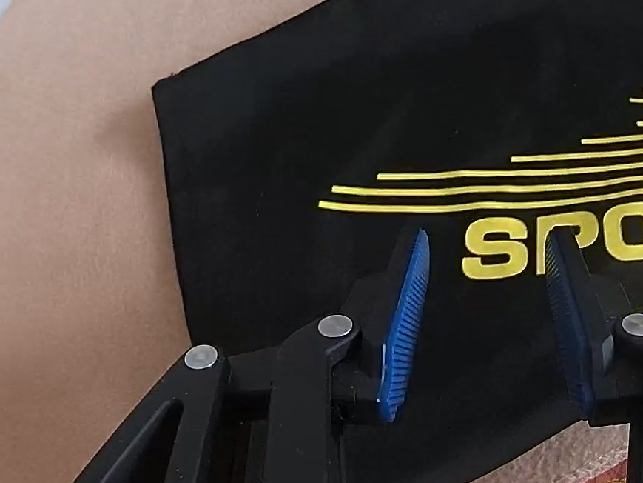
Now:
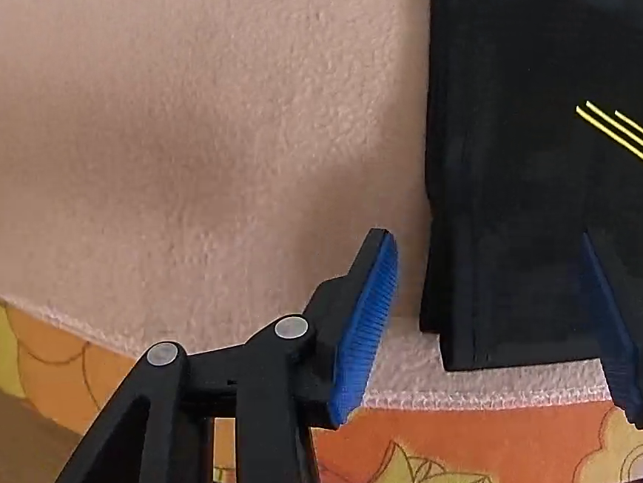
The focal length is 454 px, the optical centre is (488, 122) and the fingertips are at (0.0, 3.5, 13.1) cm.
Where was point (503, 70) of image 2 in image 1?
[231, 213]
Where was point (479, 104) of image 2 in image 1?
[215, 267]
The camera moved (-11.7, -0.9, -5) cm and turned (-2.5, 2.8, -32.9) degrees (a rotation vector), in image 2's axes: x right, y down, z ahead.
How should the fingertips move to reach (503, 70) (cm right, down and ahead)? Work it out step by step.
Same point in image 1: (231, 213)
Lens distortion: too large to triangulate
Depth ≈ 20.1 cm
Right of the camera = (x − centre x) × depth ÷ focal length = (503 − 488) × 20.1 ÷ 454 = 0.7 cm
Down from the camera = (y − centre y) × depth ÷ focal length = (70 − 122) × 20.1 ÷ 454 = -2.3 cm
Offset = (right, down, depth) − fingertips = (0.7, -2.3, 20.1) − (0.0, 3.5, 13.1) = (0.7, -5.8, 7.0) cm
Between the fingers? no
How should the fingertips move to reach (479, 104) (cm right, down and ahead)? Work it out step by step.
Same point in image 1: (215, 267)
Lens distortion: too large to triangulate
Depth ≈ 18.7 cm
Right of the camera = (x − centre x) × depth ÷ focal length = (479 − 488) × 18.7 ÷ 454 = -0.4 cm
Down from the camera = (y − centre y) × depth ÷ focal length = (104 − 122) × 18.7 ÷ 454 = -0.7 cm
Offset = (right, down, depth) − fingertips = (-0.4, -0.7, 18.7) − (0.0, 3.5, 13.1) = (-0.4, -4.2, 5.6) cm
Between the fingers? no
